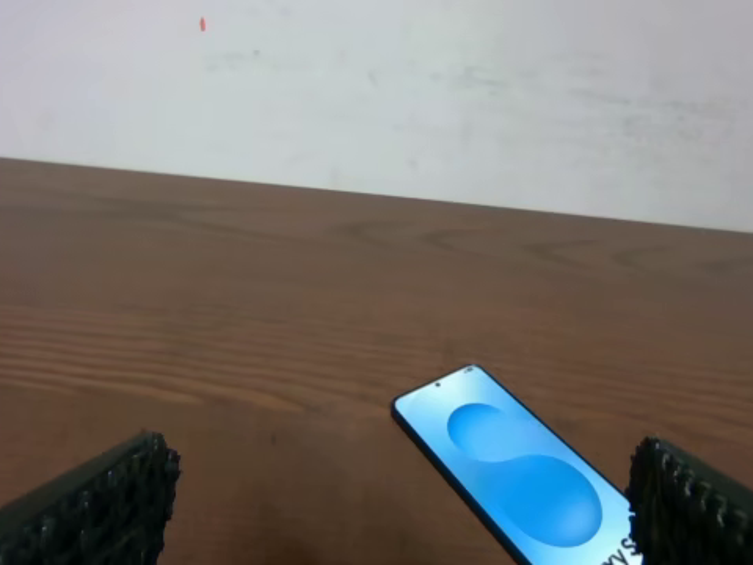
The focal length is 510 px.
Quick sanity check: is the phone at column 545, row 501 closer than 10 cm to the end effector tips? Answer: no
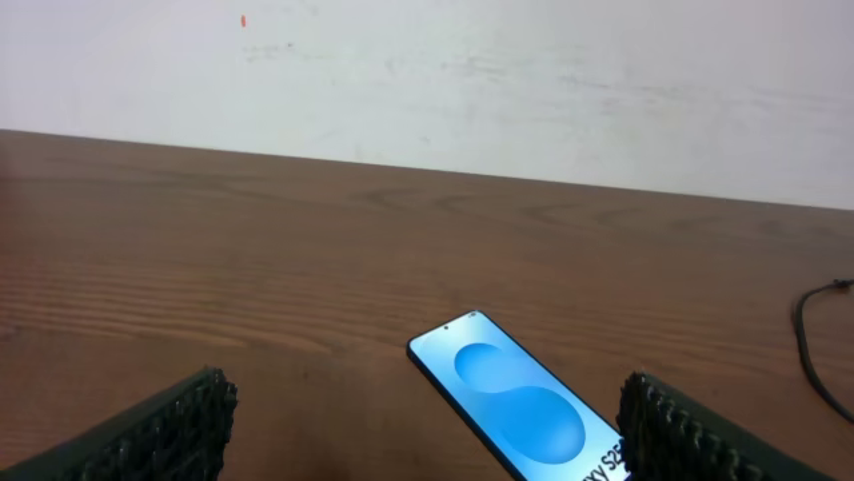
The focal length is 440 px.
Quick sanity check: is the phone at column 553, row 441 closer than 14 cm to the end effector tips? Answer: no
